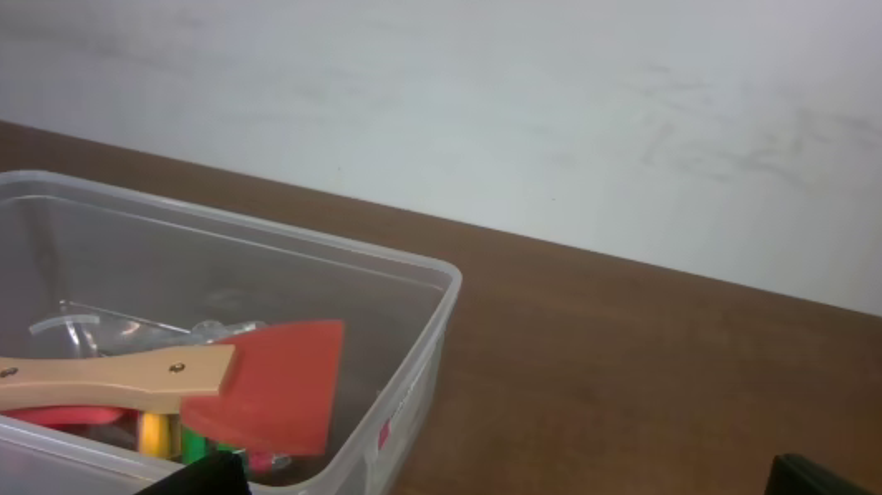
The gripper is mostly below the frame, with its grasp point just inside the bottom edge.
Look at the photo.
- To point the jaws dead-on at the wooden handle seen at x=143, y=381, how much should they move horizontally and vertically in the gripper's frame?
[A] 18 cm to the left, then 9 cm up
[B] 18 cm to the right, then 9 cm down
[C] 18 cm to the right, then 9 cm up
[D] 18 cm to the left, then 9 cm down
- [D] 18 cm to the left, then 9 cm down
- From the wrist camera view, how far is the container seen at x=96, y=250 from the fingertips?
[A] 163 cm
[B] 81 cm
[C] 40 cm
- [C] 40 cm
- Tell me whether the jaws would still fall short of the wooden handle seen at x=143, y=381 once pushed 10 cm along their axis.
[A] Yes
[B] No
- [A] Yes
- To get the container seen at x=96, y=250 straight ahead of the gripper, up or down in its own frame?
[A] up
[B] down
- [B] down
